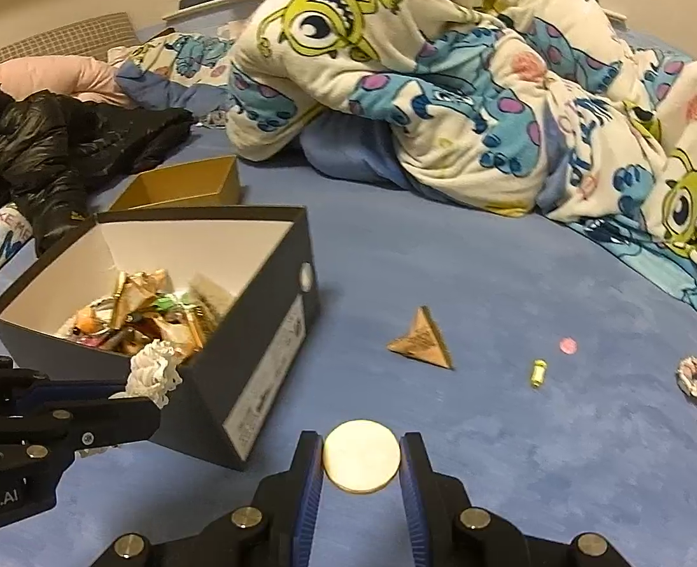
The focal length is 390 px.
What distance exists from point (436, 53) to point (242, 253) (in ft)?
1.452

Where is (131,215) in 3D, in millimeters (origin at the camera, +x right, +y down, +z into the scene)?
(-261, -90, 418)

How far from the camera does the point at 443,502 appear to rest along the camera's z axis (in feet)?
0.269

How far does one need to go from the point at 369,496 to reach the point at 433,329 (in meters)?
0.158

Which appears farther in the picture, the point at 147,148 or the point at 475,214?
the point at 147,148

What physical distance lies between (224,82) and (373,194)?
0.809 m

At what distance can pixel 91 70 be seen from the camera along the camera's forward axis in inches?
37.75

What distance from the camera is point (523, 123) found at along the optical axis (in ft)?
1.693

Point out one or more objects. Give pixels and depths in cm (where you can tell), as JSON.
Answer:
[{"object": "brown triangular packet", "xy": [421, 342], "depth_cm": 34.5}, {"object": "round cream-coloured disc", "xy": [361, 457], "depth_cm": 11.0}, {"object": "small gold box", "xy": [188, 189]}, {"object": "black jacket", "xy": [48, 148], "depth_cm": 61.0}, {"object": "cartoon blanket", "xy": [494, 90], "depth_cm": 55.6}, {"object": "blue bed sheet", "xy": [589, 473], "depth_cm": 24.0}]

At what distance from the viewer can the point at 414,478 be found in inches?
3.71

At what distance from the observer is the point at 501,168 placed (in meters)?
0.541

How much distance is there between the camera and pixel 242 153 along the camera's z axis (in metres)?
0.803

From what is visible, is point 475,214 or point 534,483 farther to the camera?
point 475,214

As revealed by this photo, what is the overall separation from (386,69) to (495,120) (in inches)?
7.39

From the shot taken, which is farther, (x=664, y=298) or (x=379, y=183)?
(x=379, y=183)

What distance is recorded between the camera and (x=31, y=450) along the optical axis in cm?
7.6

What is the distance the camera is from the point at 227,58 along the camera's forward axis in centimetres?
113.0

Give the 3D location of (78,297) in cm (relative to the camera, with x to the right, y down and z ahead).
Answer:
(-34.4, 0.6, 41.4)
